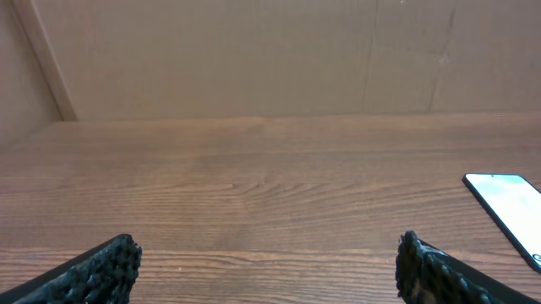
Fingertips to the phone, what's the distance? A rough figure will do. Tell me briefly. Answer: From the end effector fingertips to the phone it is 39 centimetres.
